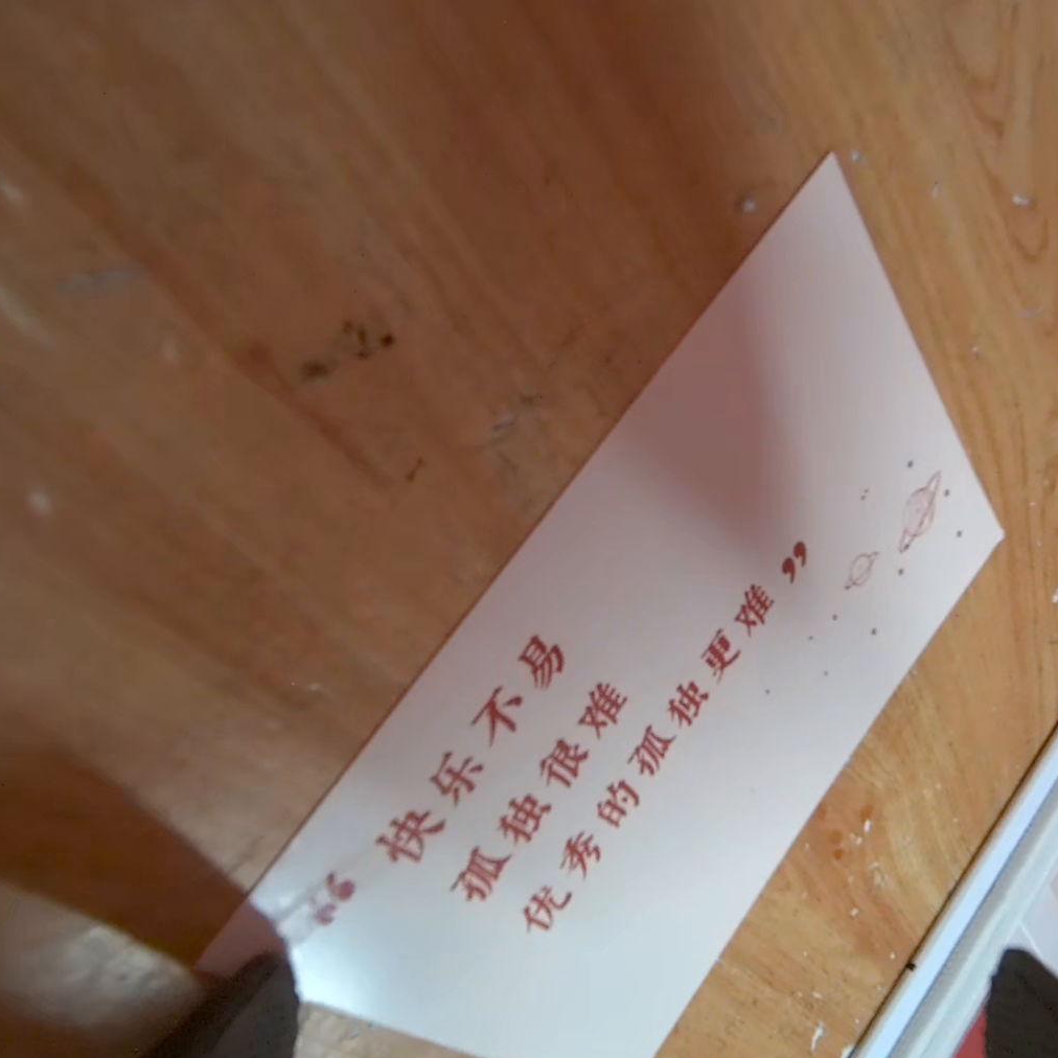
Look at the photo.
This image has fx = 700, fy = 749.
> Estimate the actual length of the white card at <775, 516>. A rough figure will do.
141 mm
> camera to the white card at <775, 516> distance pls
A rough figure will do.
124 mm
